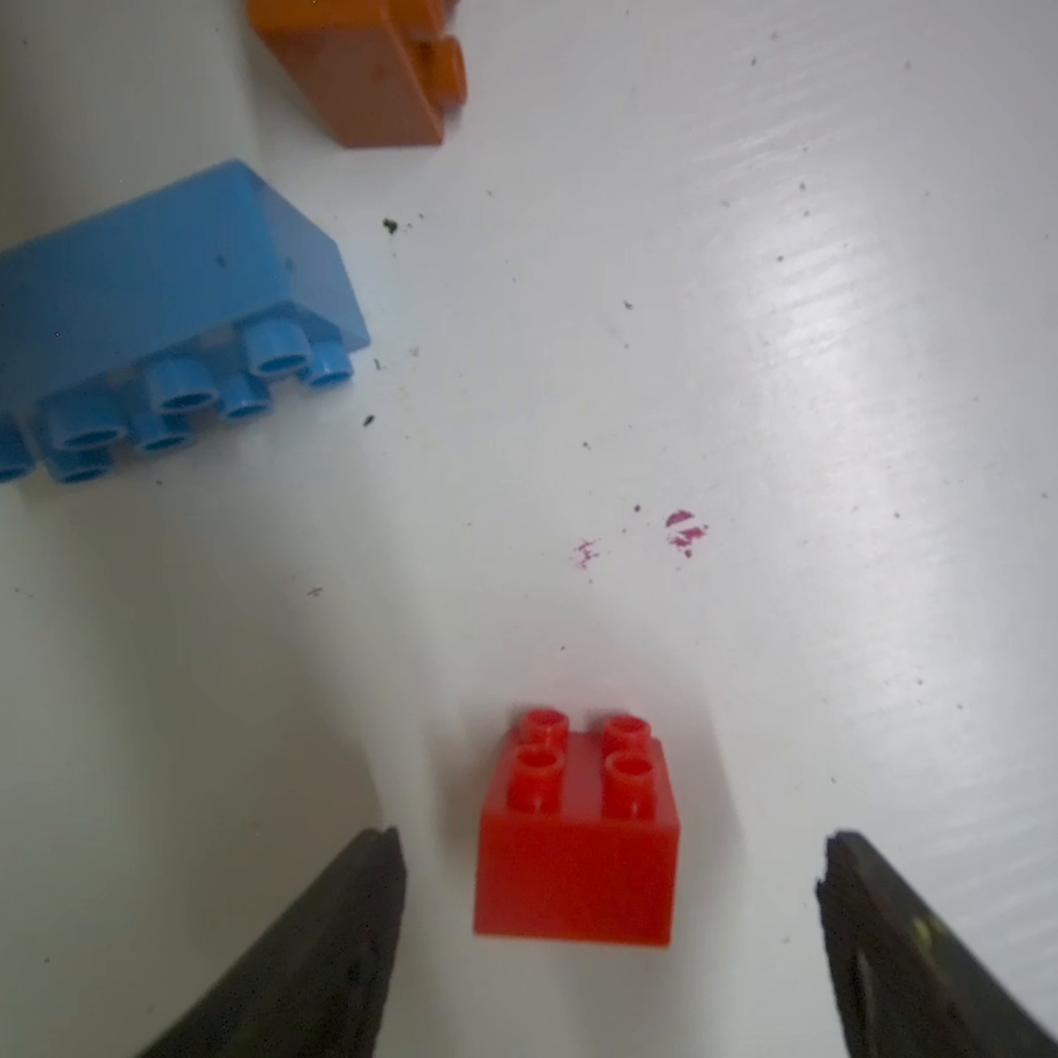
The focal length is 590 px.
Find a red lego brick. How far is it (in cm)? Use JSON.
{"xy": [575, 843], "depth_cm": 9.2}
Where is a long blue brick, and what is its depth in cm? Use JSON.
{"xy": [89, 339], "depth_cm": 8.4}
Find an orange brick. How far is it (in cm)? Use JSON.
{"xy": [381, 71], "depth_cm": 9.0}
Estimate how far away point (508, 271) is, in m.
0.113
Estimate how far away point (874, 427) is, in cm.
11.7
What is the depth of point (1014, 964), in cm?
12.9
